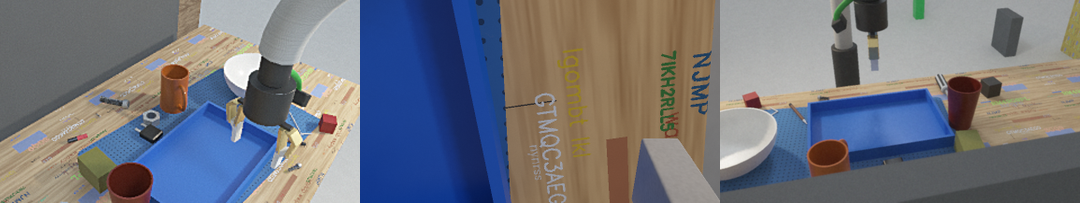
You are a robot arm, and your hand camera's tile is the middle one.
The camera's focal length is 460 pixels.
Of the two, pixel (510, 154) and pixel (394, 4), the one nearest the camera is pixel (394, 4).
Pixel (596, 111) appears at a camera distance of twenty-five centimetres.
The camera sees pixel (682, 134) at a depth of twenty-seven centimetres.
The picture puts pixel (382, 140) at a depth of twenty-four centimetres.
